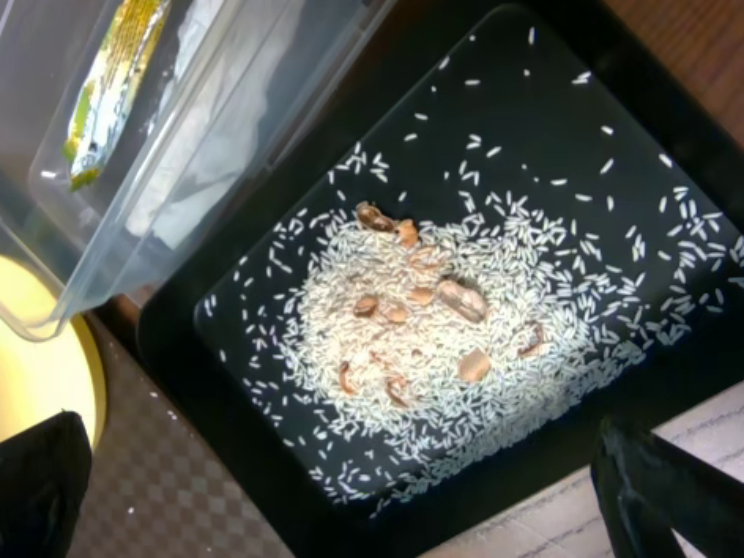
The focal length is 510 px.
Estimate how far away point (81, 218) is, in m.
0.329
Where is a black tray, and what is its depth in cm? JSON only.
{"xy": [743, 339], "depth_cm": 20.7}
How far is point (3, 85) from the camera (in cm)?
26.2
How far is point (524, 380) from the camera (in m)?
0.250
